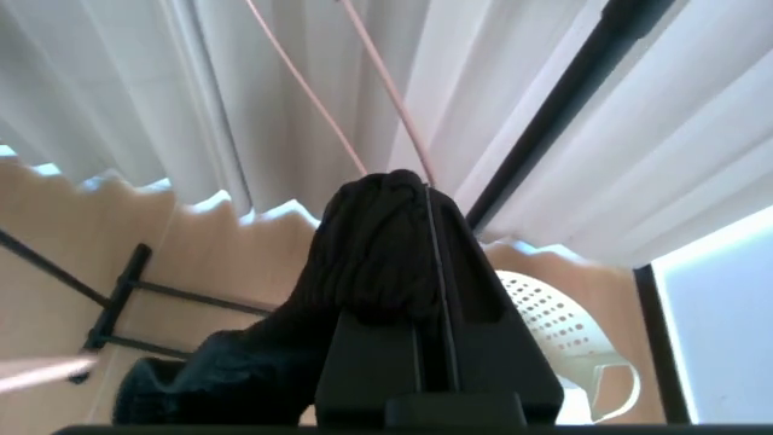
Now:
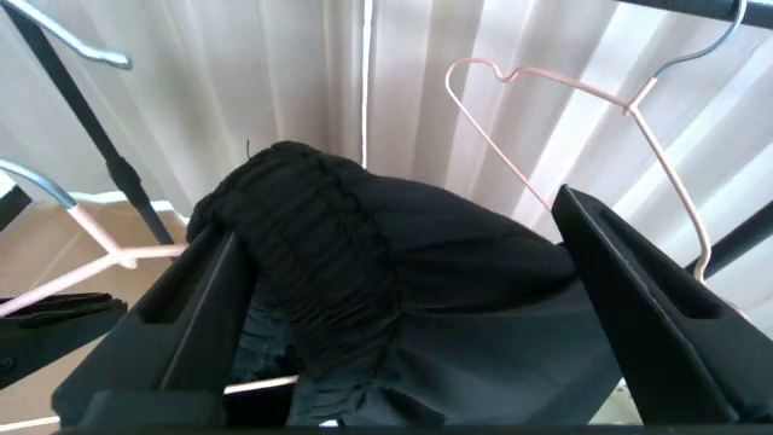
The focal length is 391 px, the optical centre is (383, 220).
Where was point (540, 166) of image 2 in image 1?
[423, 85]
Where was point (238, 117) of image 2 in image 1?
[63, 28]
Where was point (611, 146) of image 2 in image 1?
[492, 61]
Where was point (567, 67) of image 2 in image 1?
out of view
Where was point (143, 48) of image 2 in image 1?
out of view
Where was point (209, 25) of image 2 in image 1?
out of view
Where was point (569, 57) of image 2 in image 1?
out of view
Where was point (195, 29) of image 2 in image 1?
out of view
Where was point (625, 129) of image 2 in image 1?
[503, 41]
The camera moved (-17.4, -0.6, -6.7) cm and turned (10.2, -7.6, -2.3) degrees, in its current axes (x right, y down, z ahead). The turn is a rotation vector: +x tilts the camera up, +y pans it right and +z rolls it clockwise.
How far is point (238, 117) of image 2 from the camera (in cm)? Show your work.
In image 1: (63, 28)
Lens distortion: too large to triangulate
Depth ≈ 105.6 cm
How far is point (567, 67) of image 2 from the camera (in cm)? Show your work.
In image 1: out of view, so can't triangulate
Depth ≈ 74.2 cm
